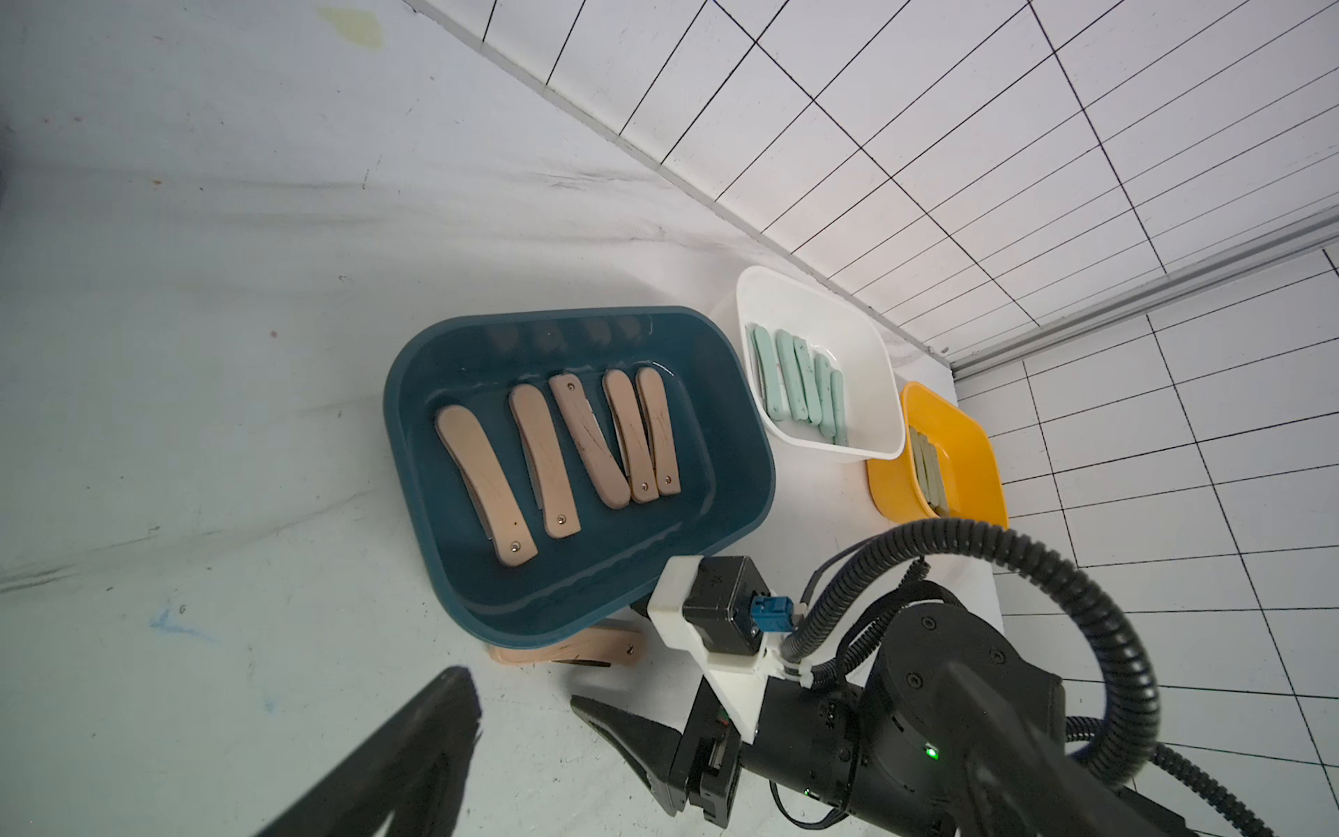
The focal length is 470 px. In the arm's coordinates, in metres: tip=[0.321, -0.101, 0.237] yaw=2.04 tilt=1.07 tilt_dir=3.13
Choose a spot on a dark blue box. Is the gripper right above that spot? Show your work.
Dark blue box: at (406, 376)
Where the gripper would land: (427, 662)
Error right in the picture ≈ -0.048 m
Error up in the picture ≈ 0.117 m
Picture right, in the arm's axes = (cos(yaw), sin(yaw)) = (cos(2.04), sin(2.04)) = (-0.452, 0.892)
Picture up, in the arm's axes = (-sin(yaw), cos(yaw)) = (-0.892, -0.452)
Move = error right × picture right + error up × picture up = -0.048 × (-0.452, 0.892) + 0.117 × (-0.892, -0.452) = (-0.083, -0.096) m
New position = tip + move = (0.321, -0.101) + (-0.083, -0.096) = (0.238, -0.197) m
Distance to move = √((-0.083)² + (-0.096)²) = 0.127 m
Lined up (within 0.02 m)? 0.127 ≥ 0.02, so no
